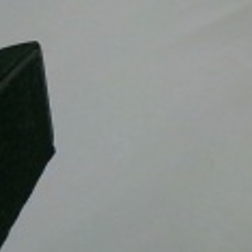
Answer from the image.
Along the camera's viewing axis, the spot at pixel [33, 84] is 9 cm out.
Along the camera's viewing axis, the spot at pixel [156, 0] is 31 cm out.
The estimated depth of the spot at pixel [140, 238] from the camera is 19 cm.
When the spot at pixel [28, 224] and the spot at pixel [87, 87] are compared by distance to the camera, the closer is the spot at pixel [28, 224].
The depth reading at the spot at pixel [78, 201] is 21 cm.
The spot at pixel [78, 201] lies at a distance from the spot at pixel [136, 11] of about 15 cm.
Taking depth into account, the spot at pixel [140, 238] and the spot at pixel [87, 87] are 10 cm apart.
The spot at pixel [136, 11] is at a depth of 31 cm.
